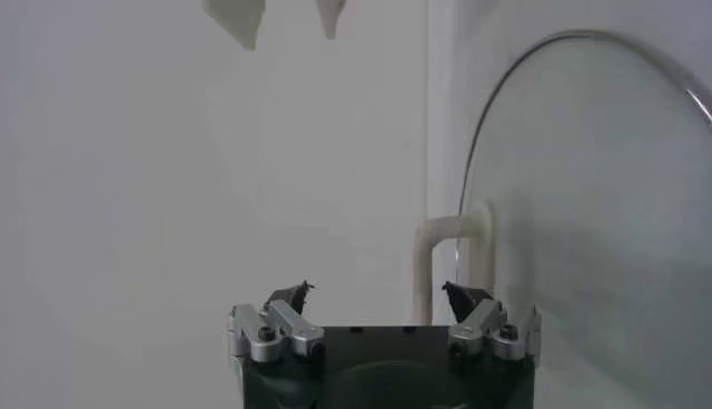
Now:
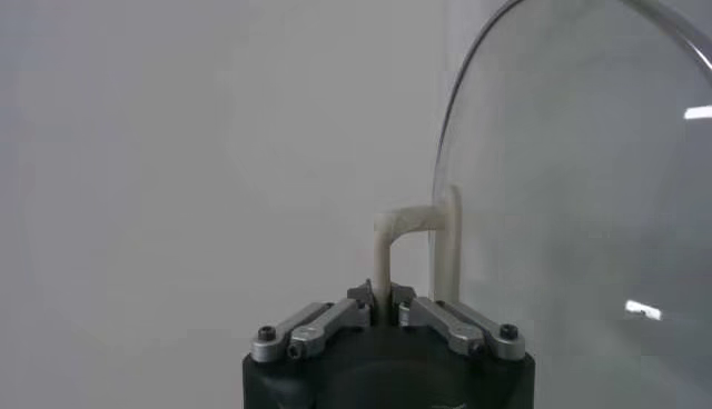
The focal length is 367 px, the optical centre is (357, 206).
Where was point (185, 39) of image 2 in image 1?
[163, 83]
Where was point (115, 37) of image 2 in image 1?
[95, 81]
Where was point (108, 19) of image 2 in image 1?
[89, 64]
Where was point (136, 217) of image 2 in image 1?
[109, 252]
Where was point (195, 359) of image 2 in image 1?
[164, 394]
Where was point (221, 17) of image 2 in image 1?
[198, 63]
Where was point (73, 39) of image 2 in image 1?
[55, 82]
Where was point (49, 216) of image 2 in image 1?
[22, 252]
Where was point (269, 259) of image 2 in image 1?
[240, 293]
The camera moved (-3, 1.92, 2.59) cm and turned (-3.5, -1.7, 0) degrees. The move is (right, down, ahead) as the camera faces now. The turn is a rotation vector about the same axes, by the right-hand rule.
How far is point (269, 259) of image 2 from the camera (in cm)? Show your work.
In image 1: (240, 293)
Lens distortion: small
Corrected for the turn = (240, 293) rotated by (3.5, 1.7, 0) degrees = (253, 269)
Shift in x = 253 - 269 = -16 px
Pixels from centre = 253 - 357 = -104 px
Depth = (focal length * move right - pixels from centre * move ahead) / shift = (367 * (-3) - (-104) * 2.59) / (-16) = (-1101 - (-269.36)) / (-16) = -831.64 / (-16) = 52.0 cm
